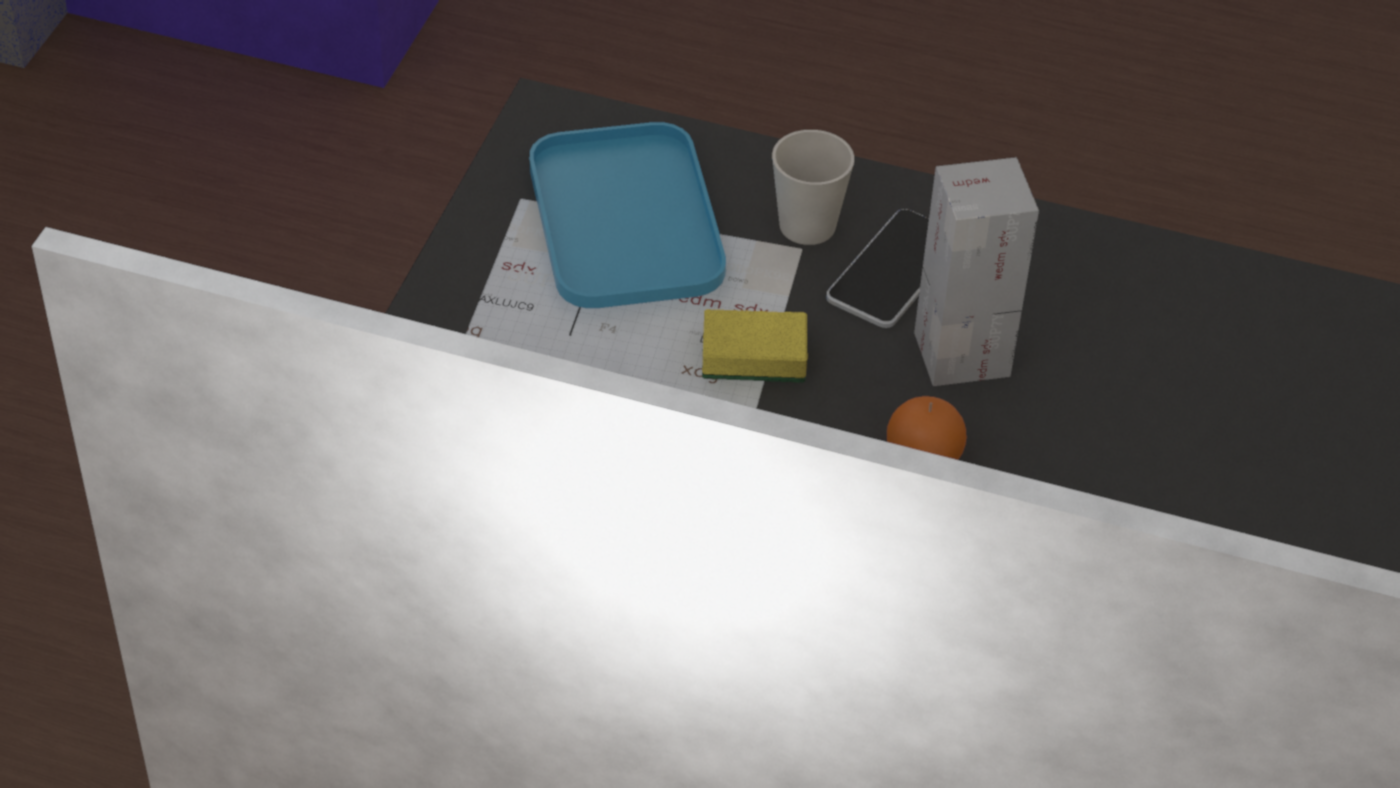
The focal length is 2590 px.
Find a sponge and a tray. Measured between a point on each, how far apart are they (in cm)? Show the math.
Sponge: at (754, 345), depth ~ 246.0 cm
Tray: at (626, 215), depth ~ 262.0 cm
Difference in the image plane ~ 18.4 cm
Depth difference = 262.0 - 246.0 = 16.0 cm
Straight-line distance = sqrt(difference in the image plane**2 + depth difference**2) = sqrt(18.4**2 + 16.0**2) = 24.4 cm
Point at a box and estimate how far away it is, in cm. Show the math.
Pixel: (975, 270)
Opposite edges: (923, 265), (1026, 278)
Apparent size = sqrt((1026 - 923)**2 + (278 - 265)**2) = 104 px
Real size ~ 10.0 cm
Depth = focal length * real size / apparent size = 2590 * 10.0 / 104 = 249.0 cm
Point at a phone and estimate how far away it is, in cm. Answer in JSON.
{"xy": [885, 272], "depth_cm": 256.9}
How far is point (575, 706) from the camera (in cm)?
196.4
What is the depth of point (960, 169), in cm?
236.2
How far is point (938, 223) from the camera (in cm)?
238.1
